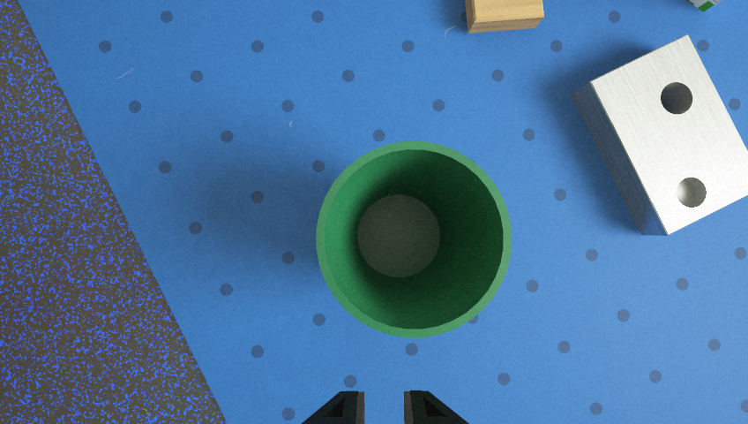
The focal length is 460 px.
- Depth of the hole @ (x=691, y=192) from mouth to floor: 0.8 cm
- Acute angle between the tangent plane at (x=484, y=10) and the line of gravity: 90 deg
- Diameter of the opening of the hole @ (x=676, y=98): 1.6 cm
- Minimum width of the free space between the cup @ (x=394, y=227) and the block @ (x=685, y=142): 8.8 cm
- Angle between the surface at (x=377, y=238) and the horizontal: 0 deg
